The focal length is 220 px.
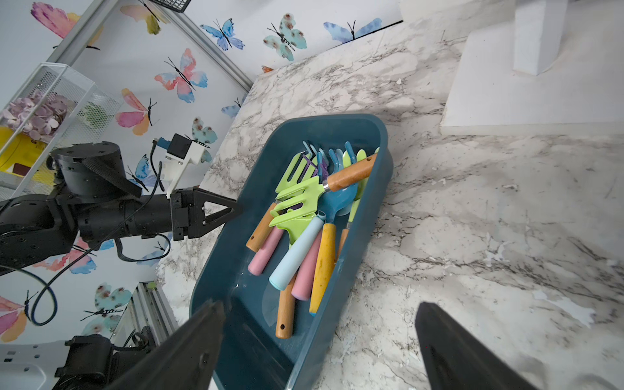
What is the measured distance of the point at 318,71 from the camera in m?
0.541

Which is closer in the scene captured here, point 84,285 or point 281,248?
point 281,248

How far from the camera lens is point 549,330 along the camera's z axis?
0.555 ft

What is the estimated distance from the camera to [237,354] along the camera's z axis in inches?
11.88

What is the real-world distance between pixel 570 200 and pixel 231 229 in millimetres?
421

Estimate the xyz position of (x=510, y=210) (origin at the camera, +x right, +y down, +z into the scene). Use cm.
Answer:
(19.1, 1.6, 21.2)

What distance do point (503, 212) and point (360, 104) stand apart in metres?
0.271

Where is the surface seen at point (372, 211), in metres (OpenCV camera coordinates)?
(0.070, 0.019, 0.258)

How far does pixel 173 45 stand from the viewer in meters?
0.661

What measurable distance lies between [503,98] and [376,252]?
21.5cm

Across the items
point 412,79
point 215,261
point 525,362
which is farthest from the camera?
point 215,261

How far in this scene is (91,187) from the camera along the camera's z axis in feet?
0.860

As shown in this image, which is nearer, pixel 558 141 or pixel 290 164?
pixel 558 141

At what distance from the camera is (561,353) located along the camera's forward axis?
0.530 feet

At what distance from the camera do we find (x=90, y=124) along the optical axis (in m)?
0.448

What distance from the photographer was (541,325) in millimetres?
172

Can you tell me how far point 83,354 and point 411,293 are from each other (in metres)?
0.556

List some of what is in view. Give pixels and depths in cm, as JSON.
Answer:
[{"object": "hand rake", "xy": [304, 194], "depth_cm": 33.3}]
